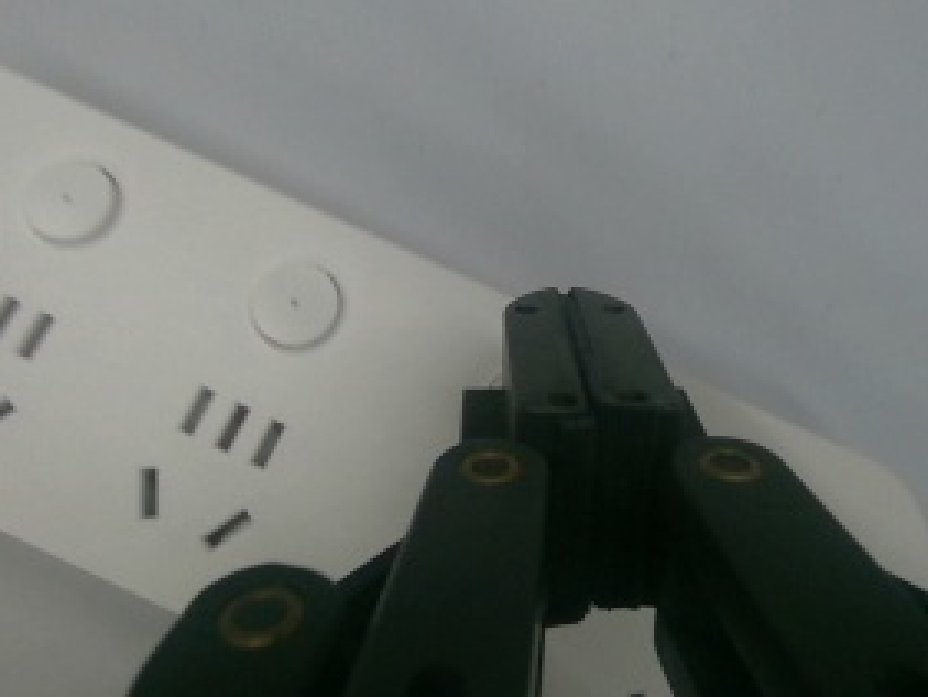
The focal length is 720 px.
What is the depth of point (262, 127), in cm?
15.7
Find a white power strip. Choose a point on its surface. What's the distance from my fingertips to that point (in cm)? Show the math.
Where the fingertips would meet: pixel (540, 358), depth ~ 11.2 cm
White power strip: pixel (107, 345), depth ~ 11.5 cm
Ahead = object depth - fingertip depth = 11.5 - 11.2 = 0.3 cm
Right of the fingertips ~ -6.9 cm
Down from the fingertips ~ -0.2 cm
Distance = sqrt(ahead**2 + right**2 + down**2) = sqrt(0.3**2 + (-6.9)**2 + (-0.2)**2) = 6.9 cm
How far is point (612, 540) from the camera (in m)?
0.076
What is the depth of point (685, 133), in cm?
16.5
